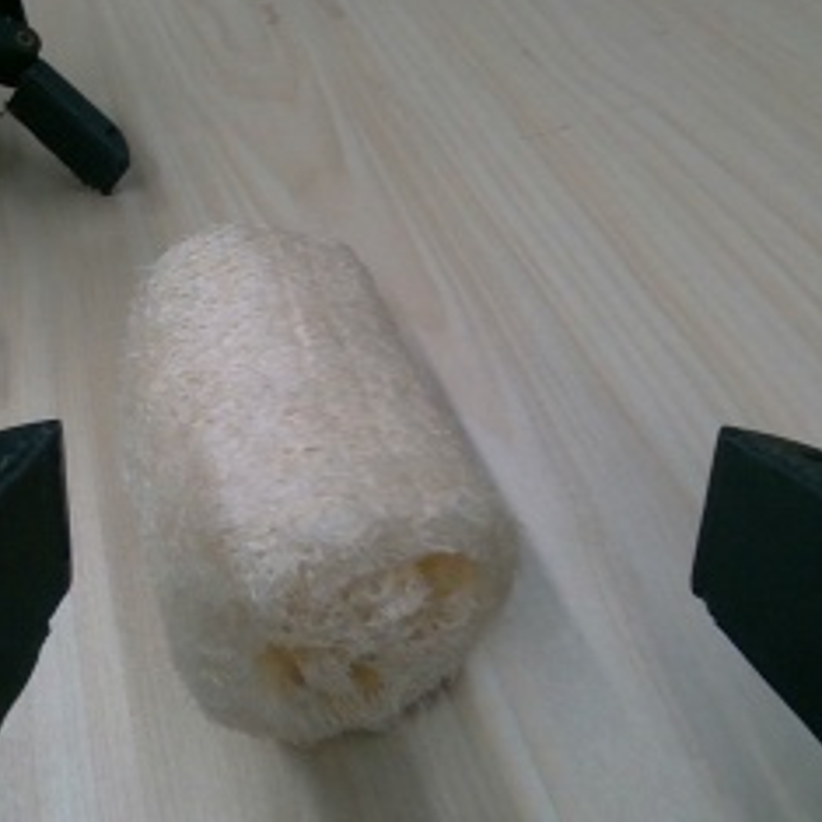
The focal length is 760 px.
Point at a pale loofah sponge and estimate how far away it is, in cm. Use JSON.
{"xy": [330, 526], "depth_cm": 11.4}
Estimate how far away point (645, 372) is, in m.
0.199
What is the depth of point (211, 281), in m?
0.146
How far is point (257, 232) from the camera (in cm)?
15.2
